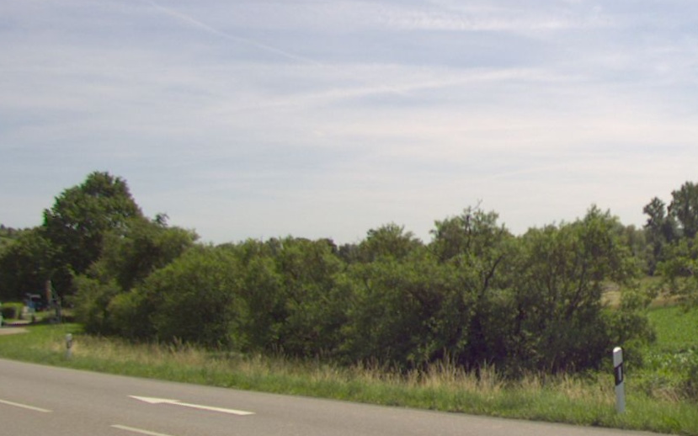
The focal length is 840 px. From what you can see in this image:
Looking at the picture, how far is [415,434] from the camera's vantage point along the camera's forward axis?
10.3m

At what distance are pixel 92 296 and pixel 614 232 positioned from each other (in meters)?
55.5

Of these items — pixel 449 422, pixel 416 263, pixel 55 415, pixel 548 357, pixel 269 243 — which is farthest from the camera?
pixel 269 243

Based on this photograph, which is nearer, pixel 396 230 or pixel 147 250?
pixel 396 230

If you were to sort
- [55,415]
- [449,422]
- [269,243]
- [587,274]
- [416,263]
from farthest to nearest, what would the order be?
[269,243] > [416,263] > [587,274] > [55,415] > [449,422]

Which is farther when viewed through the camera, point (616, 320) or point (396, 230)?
point (396, 230)

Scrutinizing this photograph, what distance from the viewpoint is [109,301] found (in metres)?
58.3

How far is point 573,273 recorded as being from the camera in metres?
21.2

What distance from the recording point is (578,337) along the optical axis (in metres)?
20.8

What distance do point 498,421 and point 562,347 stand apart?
956cm

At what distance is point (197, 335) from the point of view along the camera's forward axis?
139 ft

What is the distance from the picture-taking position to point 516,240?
2546 cm

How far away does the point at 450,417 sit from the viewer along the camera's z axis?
12.4m

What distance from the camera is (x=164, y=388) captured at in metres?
19.9

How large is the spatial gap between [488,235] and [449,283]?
114 inches

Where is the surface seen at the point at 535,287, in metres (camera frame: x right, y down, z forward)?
(5.34, 1.92, 23.78)

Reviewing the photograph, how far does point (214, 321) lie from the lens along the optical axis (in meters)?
42.1

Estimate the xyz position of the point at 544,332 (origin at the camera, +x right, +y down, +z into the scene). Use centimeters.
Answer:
(514, 291, 2166)

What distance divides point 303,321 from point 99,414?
17.1m

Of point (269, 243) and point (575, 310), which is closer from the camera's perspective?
point (575, 310)

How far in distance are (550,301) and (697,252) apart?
5.03m

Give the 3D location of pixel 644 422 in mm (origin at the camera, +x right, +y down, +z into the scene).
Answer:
(3703, 2508, 10016)

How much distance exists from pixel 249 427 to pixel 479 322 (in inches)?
510
